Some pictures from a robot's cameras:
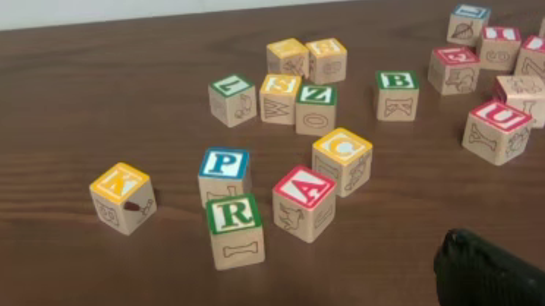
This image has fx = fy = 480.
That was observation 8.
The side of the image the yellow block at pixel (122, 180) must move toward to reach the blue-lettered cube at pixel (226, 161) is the right.
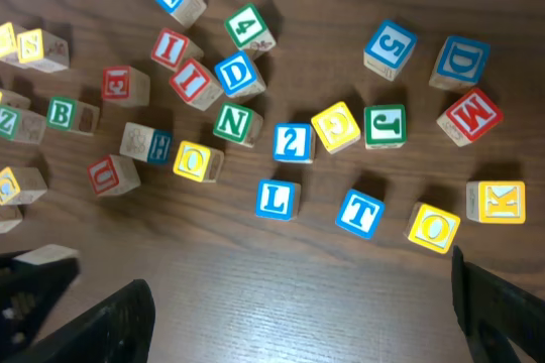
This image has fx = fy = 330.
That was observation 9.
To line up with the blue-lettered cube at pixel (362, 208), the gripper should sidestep right.
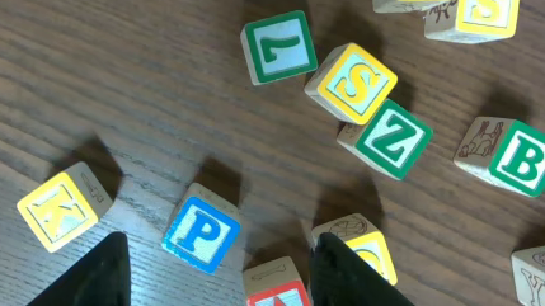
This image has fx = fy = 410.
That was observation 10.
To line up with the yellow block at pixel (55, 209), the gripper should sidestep left.
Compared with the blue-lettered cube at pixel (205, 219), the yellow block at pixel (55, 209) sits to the left in the photo.
